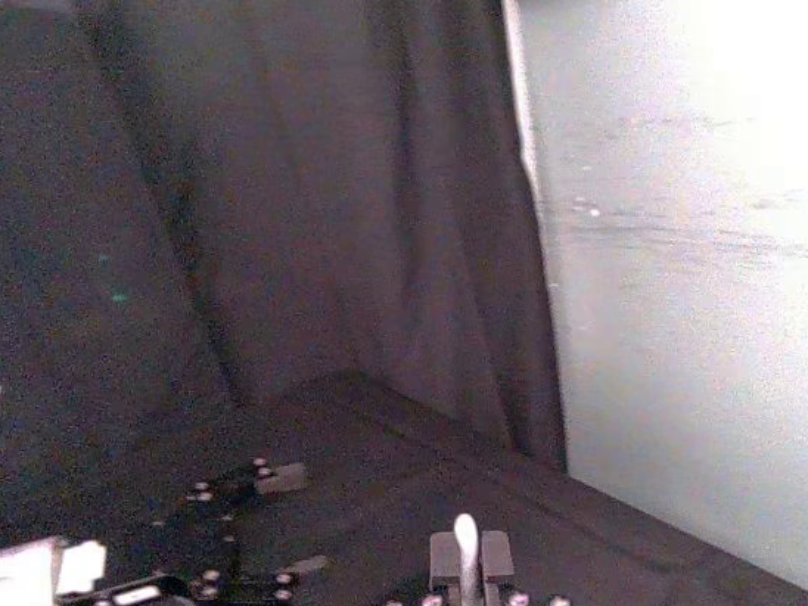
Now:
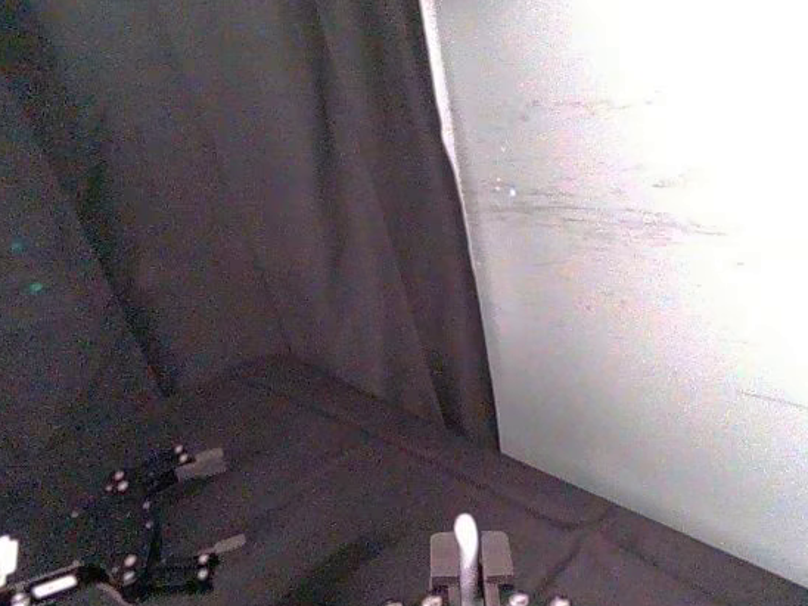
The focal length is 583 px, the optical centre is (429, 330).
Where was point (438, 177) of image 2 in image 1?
[517, 195]
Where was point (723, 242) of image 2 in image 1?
out of view
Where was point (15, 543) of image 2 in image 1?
[103, 549]
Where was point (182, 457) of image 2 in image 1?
[262, 471]
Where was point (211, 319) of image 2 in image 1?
[286, 332]
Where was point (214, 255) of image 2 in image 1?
[292, 269]
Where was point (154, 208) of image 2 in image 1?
[237, 222]
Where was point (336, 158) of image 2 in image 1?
[415, 175]
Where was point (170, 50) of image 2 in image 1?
[260, 69]
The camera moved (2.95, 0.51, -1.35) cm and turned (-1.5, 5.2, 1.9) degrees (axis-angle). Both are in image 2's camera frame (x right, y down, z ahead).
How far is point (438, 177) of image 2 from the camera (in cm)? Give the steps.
Same point in image 1: (517, 195)
Lens distortion: small
With the camera's turn undone = (517, 195) rotated by (1.5, -5.2, -1.9) degrees = (459, 178)
Shift in x = 459 - 438 = 21 px
Pixels from centre = 459 - 429 = 30 px
Depth = (focal length × move right - pixels from centre × move ahead) / shift = (583 × 2.95 - 30 × (-1.35)) / 21 = (1719.85 - (-40.5)) / 21 = 1760.35 / 21 = 83.8 cm
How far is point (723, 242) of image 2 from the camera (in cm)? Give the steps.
Same point in image 1: out of view, so can't triangulate
Depth by eye ≈ 62.8 cm
